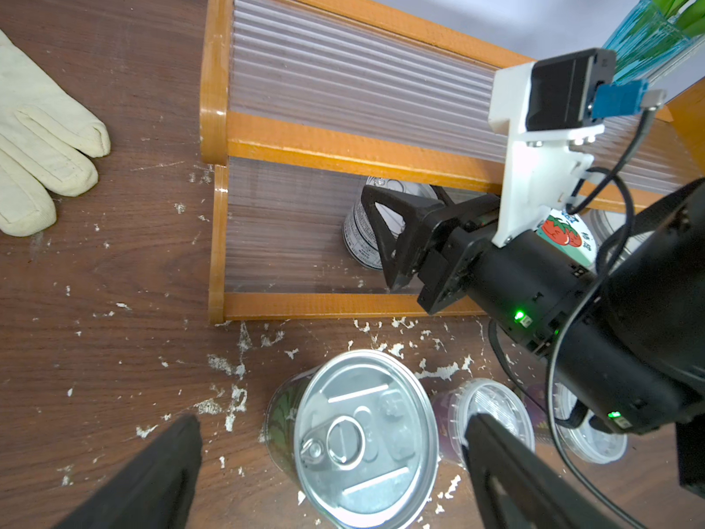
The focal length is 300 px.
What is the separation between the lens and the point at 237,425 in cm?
22.2

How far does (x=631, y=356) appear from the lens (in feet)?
0.484

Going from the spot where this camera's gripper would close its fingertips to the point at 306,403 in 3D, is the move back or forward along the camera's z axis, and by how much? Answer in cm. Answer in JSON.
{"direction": "forward", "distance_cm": 4.2}

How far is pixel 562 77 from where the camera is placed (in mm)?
143

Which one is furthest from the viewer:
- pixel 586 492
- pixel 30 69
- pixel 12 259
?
pixel 586 492

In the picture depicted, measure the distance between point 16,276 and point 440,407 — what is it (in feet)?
1.130

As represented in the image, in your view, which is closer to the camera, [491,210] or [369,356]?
[369,356]

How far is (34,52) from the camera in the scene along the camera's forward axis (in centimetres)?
26.4

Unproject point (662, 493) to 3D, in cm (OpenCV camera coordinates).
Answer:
(34.5, 24.0, 36.1)

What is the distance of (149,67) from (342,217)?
0.264 meters

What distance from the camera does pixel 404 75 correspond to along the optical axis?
0.676 ft

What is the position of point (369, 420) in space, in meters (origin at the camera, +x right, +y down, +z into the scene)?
(0.008, 0.072, 0.148)

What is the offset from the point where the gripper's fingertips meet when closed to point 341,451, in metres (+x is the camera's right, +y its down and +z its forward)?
(0.002, 0.031, 0.042)

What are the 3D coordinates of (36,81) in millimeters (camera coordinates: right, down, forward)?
(-289, -157, 247)

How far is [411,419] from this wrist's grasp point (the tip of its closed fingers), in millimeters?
76

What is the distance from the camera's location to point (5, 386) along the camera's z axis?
178mm

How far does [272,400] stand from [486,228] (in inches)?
7.52

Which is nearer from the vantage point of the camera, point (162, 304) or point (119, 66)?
point (162, 304)

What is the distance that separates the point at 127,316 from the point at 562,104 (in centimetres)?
30.3

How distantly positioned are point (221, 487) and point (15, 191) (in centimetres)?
25.9

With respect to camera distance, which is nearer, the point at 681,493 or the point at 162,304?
the point at 162,304

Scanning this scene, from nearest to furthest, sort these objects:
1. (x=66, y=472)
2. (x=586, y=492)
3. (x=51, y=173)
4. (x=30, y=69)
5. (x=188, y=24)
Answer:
(x=66, y=472) → (x=51, y=173) → (x=30, y=69) → (x=586, y=492) → (x=188, y=24)

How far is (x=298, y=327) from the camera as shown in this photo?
0.268 meters

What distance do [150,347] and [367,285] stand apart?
198 mm

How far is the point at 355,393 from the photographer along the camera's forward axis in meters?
0.150

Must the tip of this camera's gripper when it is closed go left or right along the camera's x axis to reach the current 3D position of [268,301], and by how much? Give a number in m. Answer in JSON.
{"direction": "left", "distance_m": 0.063}

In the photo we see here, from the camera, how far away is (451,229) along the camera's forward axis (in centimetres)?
18.3
